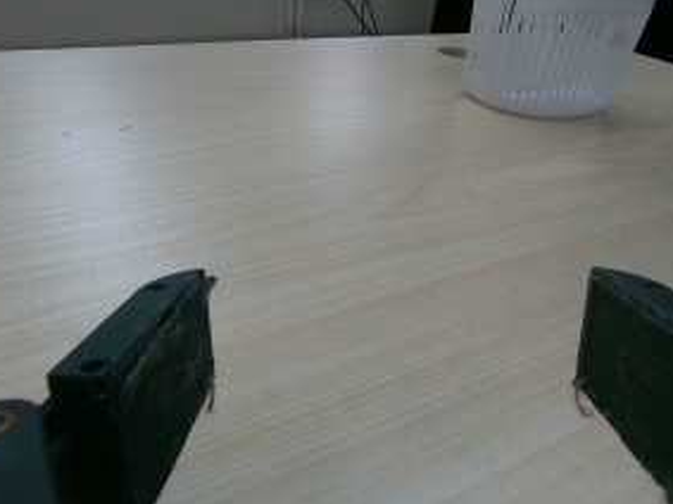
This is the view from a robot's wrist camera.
Measure the spot at pixel <334, 381> to the spot at pixel <141, 172>, straight line. [cm] A rough figure will do. Answer in a sentence.
Answer:
As the crow flies, the spot at pixel <334, 381> to the spot at pixel <141, 172> is 17 centimetres.
How much distance separates the camera from the spot at pixel <579, 500> in cm? A rough figure will do. Answer in a sentence.
Answer:
From where the picture was taken, the spot at pixel <579, 500> is about 14 centimetres away.
dist the spot at pixel <334, 329> to the spot at pixel <198, 198> in cm? A rough figure will do. Answer in a sentence.
Answer:
From the spot at pixel <334, 329> to the spot at pixel <198, 198> it is 11 centimetres.
Which one's further back, the spot at pixel <334, 329> or the spot at pixel <141, 172>? Answer in a sentence.
Answer:
Between the spot at pixel <334, 329> and the spot at pixel <141, 172>, the one lying at greater depth is the spot at pixel <141, 172>.
farther from camera: the spot at pixel <84, 24> or the spot at pixel <98, 272>? Answer in a sentence.
Answer:
In terms of distance to the camera, between the spot at pixel <84, 24> and the spot at pixel <98, 272> the larger belongs to the spot at pixel <84, 24>.
What's the distance between the spot at pixel <84, 24> and the spot at pixel <98, 272> in cm? A rough figure will do. Answer in a sentence.
Answer:
Measured point to point, the spot at pixel <84, 24> and the spot at pixel <98, 272> are 149 centimetres apart.
Out of the spot at pixel <198, 198> and the spot at pixel <334, 381>, which one is the farther away? Answer in a sentence.
Answer:
Between the spot at pixel <198, 198> and the spot at pixel <334, 381>, the more distant from the lens is the spot at pixel <198, 198>.
